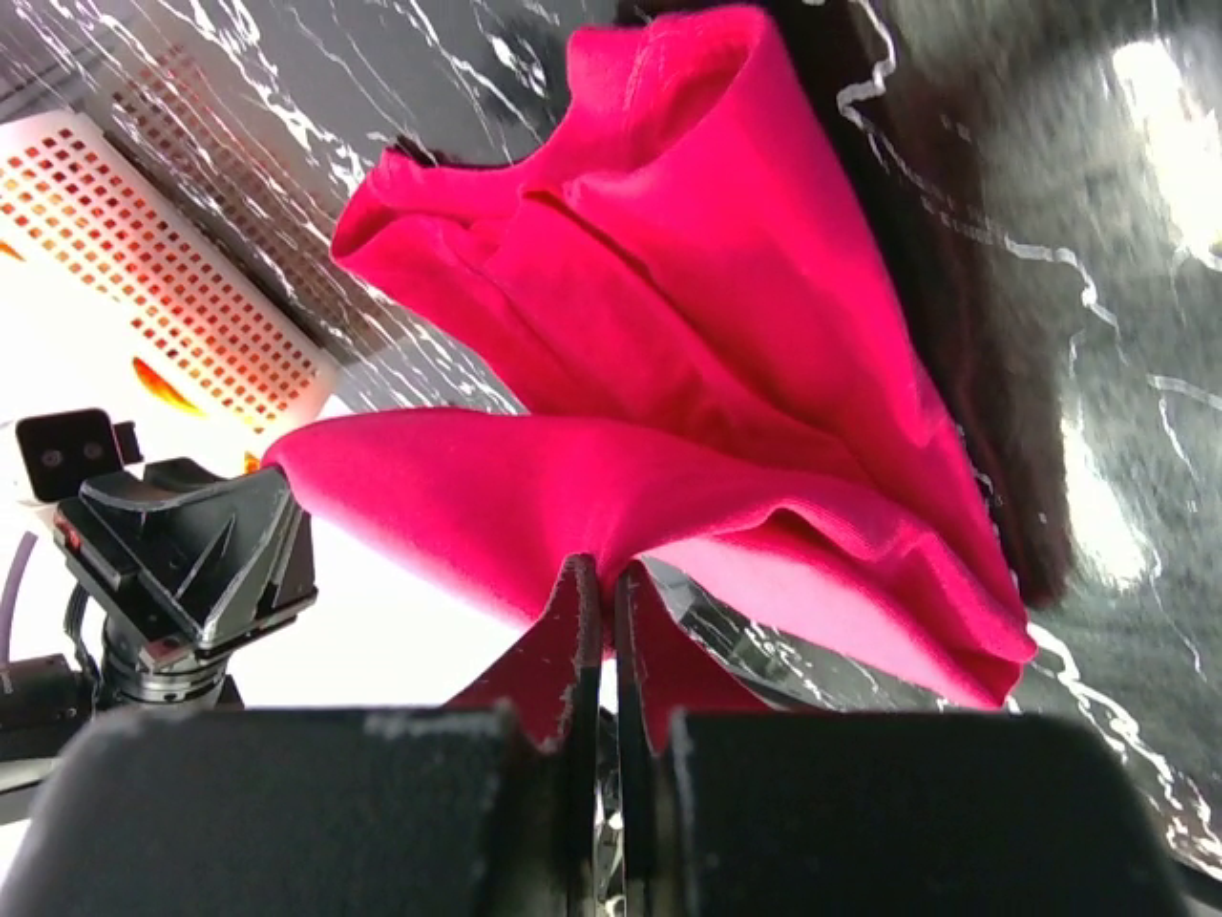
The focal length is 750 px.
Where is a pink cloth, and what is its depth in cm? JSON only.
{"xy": [669, 277], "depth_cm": 20.5}
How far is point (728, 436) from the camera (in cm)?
23.3
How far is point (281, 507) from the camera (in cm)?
29.4
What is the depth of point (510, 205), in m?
0.24
